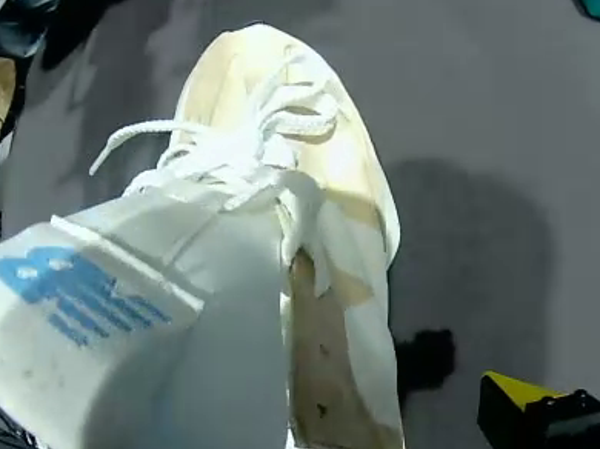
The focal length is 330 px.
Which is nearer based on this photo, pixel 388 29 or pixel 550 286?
pixel 550 286

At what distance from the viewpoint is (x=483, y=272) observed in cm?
16.2

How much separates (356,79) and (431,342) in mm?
166

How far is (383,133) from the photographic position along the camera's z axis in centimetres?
18.3

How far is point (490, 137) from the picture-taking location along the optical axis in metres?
0.170

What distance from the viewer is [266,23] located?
0.686ft

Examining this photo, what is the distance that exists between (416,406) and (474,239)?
10.6cm

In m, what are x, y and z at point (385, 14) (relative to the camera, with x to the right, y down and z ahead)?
(0.050, -0.152, 0.193)

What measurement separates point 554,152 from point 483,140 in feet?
0.172

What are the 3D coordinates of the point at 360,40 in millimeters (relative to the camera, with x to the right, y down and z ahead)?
(33, -125, 193)

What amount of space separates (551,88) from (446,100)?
0.085 m

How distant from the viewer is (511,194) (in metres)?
0.164

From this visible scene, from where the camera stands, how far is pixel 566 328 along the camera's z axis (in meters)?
0.146

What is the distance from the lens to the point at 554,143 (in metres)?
0.160

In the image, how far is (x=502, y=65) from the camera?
17.3cm

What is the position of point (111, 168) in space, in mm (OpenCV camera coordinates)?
(-148, -46, 220)

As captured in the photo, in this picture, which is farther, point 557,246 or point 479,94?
point 479,94

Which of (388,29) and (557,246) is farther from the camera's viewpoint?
(388,29)

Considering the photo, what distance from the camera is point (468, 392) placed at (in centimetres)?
15.6

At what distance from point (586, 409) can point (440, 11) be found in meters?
0.249

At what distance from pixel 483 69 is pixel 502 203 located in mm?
94
